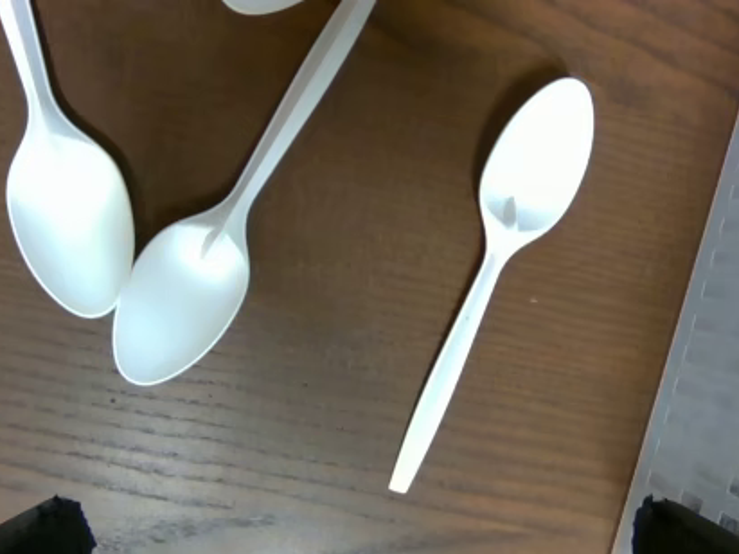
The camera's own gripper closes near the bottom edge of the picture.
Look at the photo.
by how far is the white spoon seen at <540, 155> above or below the gripper axis in the wrist cam image -> up by 33 millimeters
Tool tip moves 280 millimeters along its heading. Still short of the smooth white handle seen at <461, 340> afterwards? Answer yes or no. -> no
If the end effector travels 90 millimeters straight along where it's pointed, does it stop short of the white spoon seen at <540, 155>? Answer yes or no. -> yes
By how much, and which way, is the white spoon seen at <540, 155> off to the side of the gripper? -> right by 70 millimeters
